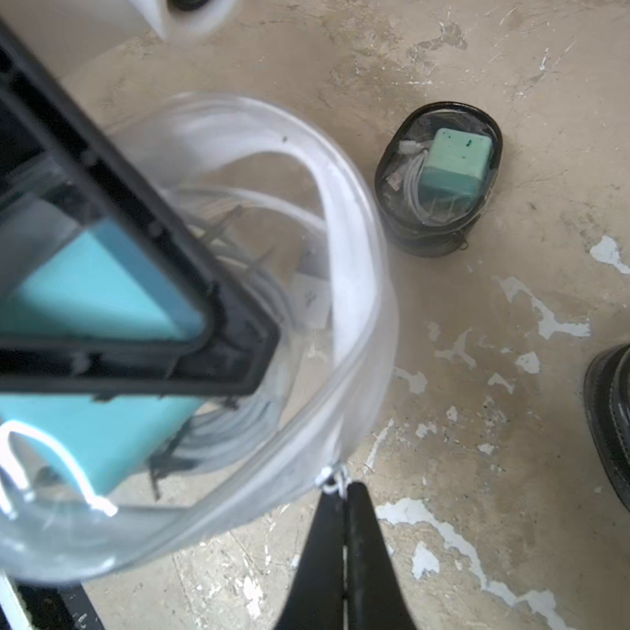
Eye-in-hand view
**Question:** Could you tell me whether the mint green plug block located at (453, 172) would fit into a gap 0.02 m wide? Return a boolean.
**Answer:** false

